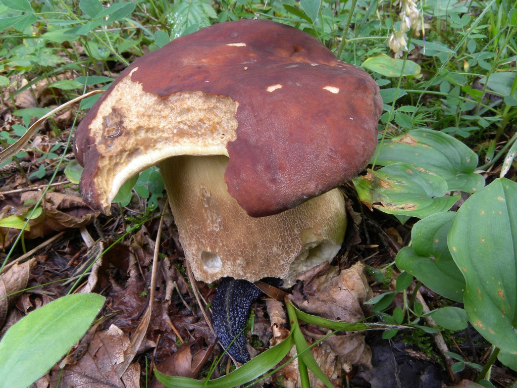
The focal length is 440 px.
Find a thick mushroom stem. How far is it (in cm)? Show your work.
Position in the image: (243, 233)
Endpoints: (170, 203), (337, 253)
Span in the image = sqrt((337 - 170)^2 + (253 - 203)^2) = 174 px
True span ≈ 9.2 cm
Distance from the camera = focal length * true span / span in the image = 440 * 9.2 / 174 = 23.3 cm
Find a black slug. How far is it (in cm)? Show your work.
Position in the image: (234, 314)
Endpoints: (233, 357), (235, 279)
Span in the image = sqrt((235 - 233)^2 + (357 - 279)^2) = 78 px
True span ≈ 4.2 cm
Distance from the camera = focal length * true span / span in the image = 440 * 4.2 / 78 = 23.7 cm
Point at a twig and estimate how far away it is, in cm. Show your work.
Position in the image: (436, 336)
Endpoints: (417, 291), (455, 379)
Span in the image = sqrt((455 - 417)^2 + (379 - 291)^2) = 96 px
True span ≈ 4.6 cm
Distance from the camera = focal length * true span / span in the image = 440 * 4.6 / 96 = 21.1 cm
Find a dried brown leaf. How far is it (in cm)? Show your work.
Position in the image: (339, 307)
Endpoints: (329, 269), (353, 364)
Span in the image = sqrt((353 - 329)^2 + (364 - 269)^2) = 98 px
True span ≈ 5.2 cm
Distance from the camera = focal length * true span / span in the image = 440 * 5.2 / 98 = 23.3 cm
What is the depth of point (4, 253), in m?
0.277
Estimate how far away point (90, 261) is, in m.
0.272
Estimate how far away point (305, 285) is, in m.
0.247
